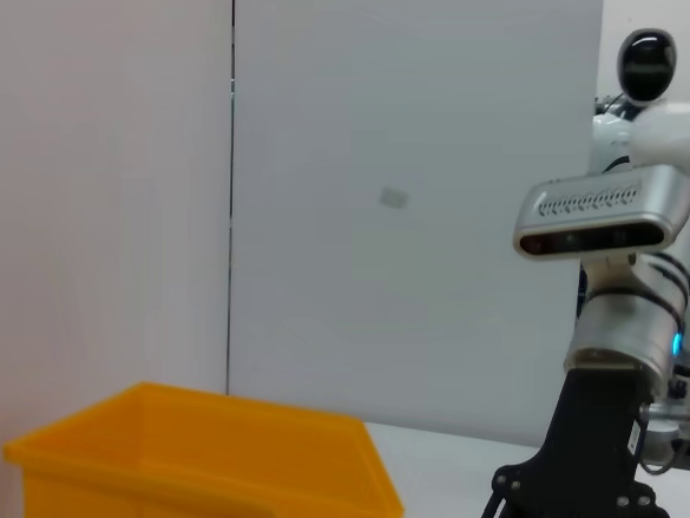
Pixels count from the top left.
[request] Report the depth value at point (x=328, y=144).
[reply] 81.8 cm
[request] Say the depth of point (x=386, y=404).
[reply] 83.8 cm
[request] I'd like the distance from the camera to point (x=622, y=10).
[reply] 247.9 cm
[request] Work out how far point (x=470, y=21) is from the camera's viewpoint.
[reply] 76.4 cm
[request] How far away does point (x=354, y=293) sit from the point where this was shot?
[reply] 83.2 cm
